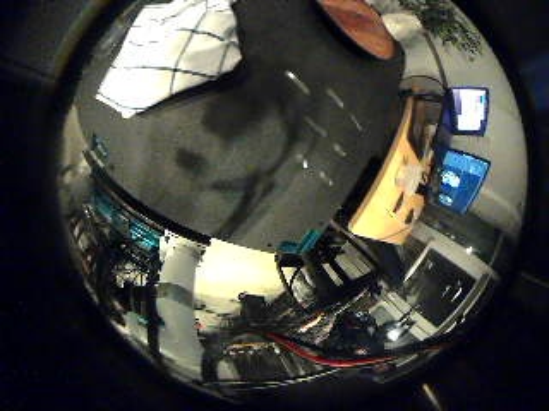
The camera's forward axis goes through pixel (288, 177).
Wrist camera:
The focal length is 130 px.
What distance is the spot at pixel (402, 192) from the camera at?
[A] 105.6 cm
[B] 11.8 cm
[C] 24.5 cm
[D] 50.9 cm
D

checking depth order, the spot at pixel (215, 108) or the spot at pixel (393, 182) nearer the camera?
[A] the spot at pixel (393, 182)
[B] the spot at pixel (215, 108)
B

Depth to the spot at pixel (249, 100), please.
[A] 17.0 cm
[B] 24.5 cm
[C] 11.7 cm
A

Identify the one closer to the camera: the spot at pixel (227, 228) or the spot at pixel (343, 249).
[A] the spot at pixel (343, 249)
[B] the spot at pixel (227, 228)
B

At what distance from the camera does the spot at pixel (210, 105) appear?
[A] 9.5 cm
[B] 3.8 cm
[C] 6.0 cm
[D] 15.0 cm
D

